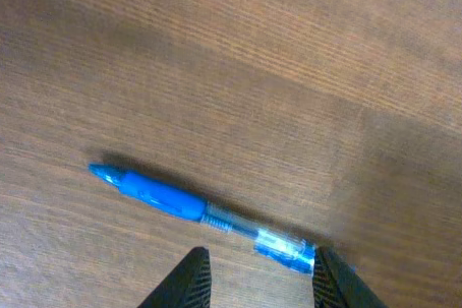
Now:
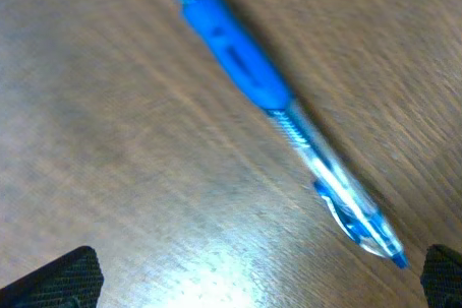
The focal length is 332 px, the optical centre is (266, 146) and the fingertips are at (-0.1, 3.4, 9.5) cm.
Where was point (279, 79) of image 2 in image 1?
[192, 199]
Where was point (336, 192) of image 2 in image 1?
[271, 247]
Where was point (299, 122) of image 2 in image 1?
[219, 216]
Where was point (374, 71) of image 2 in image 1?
[254, 161]
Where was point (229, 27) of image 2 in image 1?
[148, 185]
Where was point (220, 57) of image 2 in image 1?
[151, 203]
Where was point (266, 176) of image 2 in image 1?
[221, 258]
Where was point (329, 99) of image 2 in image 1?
[234, 191]
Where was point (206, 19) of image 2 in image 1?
[133, 188]
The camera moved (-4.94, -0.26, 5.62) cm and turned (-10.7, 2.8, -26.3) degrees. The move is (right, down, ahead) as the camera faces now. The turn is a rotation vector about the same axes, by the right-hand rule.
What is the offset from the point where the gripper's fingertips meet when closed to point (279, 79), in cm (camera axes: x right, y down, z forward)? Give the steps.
Same point in image 1: (192, 199)
Lens distortion: small
With the camera's turn undone = (192, 199) rotated by (10.7, -2.8, 26.3) degrees = (173, 97)
Parallax in x = 173 - 279 = -106 px
Pixels from centre = 173 - 266 = -93 px
Depth = (focal length · move right - pixels from centre · move ahead) / parallax = (332 · (-4.94) - (-93) · 5.62) / (-106) = (-1640.08 - (-522.66)) / (-106) = -1117.42 / (-106) = 10.5 cm
Right of the camera = (x - centre x) · depth / focal length = (279 - 266) · 10.5 / 332 = 0.4 cm
Down from the camera = (y - centre y) · depth / focal length = (79 - 146) · 10.5 / 332 = -2.1 cm
Offset = (right, down, depth) - fingertips = (0.4, -2.1, 10.5) - (-0.1, 3.4, 9.5) = (0.5, -5.5, 1.0) cm
Between the fingers? no
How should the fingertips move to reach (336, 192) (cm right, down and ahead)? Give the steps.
Same point in image 1: (271, 247)
Lens distortion: small
With the camera's turn undone = (271, 247) rotated by (10.7, -2.8, 26.3) degrees = (225, 173)
Parallax in x = 225 - 336 = -111 px
Pixels from centre = 225 - 266 = -41 px
Depth = (focal length · move right - pixels from centre · move ahead) / parallax = (332 · (-4.94) - (-41) · 5.62) / (-111) = (-1640.08 - (-230.42)) / (-111) = -1409.66 / (-111) = 12.7 cm
Right of the camera = (x - centre x) · depth / focal length = (336 - 266) · 12.7 / 332 = 2.7 cm
Down from the camera = (y - centre y) · depth / focal length = (192 - 146) · 12.7 / 332 = 1.8 cm
Offset = (right, down, depth) - fingertips = (2.7, 1.8, 12.7) - (-0.1, 3.4, 9.5) = (2.8, -1.6, 3.2) cm
Between the fingers? no
